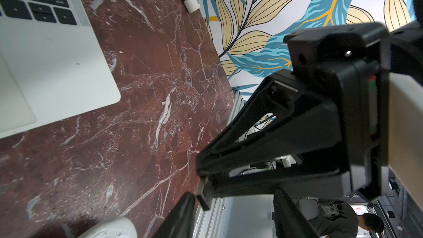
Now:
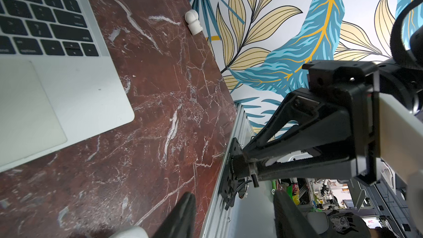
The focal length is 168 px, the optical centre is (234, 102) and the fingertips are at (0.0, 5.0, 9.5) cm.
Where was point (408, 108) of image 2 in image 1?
out of view
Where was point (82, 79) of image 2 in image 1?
[55, 50]
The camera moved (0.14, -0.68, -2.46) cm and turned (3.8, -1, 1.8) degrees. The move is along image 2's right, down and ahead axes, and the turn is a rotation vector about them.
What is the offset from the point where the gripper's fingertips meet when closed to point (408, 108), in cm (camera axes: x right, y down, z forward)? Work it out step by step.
In image 1: out of view, so can't triangulate
Depth ≈ 14.5 cm
Right of the camera = (x − centre x) × depth / focal length = (408 − 234) × 14.5 / 168 = 15.0 cm
Down from the camera = (y − centre y) × depth / focal length = (108 − 102) × 14.5 / 168 = 0.5 cm
Offset = (right, down, depth) − fingertips = (15.0, 0.5, 14.5) − (0.0, 5.0, 9.5) = (15.0, -4.5, 5.0) cm
Between the fingers? no
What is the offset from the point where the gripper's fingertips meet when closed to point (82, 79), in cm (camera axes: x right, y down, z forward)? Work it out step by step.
In image 1: (55, 50)
Lens distortion: small
Corrected for the turn = (55, 50) rotated by (-3.8, 1, -1.8) degrees = (63, 68)
Parallax in x = 63 − 82 = -19 px
Pixels from centre = 63 − 234 = -171 px
Depth = (focal length × move right − pixels from centre × move ahead) / parallax = (168 × 0.14 − (-171) × (-2.46)) / (-19) = (23.52 − 420.66) / (-19) = -397.14 / (-19) = 20.9 cm
Right of the camera ≈ -19.0 cm
Down from the camera ≈ -2.7 cm
Offset = (right, down, depth) − fingertips = (-19.0, -2.7, 20.9) − (0.0, 5.0, 9.5) = (-19.0, -7.7, 11.4) cm
Between the fingers? no
